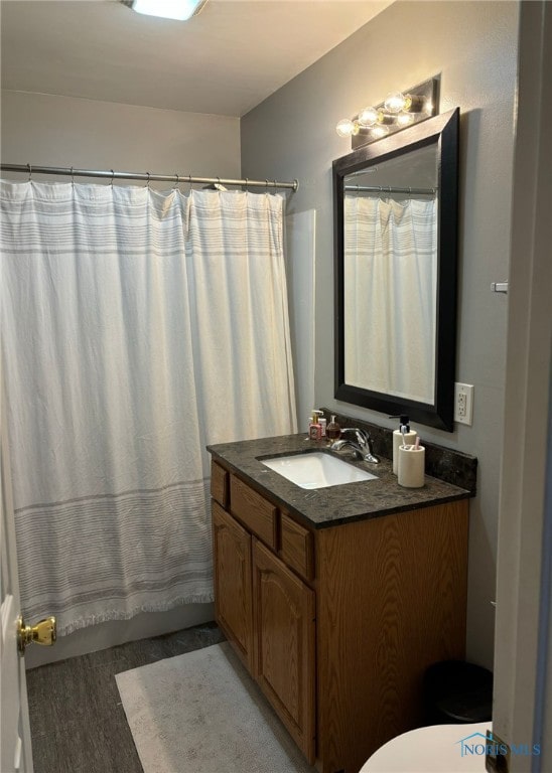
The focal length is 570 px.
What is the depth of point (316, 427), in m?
2.45
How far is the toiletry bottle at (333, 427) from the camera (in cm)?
238.5
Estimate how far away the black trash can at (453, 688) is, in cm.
166.3
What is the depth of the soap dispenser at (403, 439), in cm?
193.7
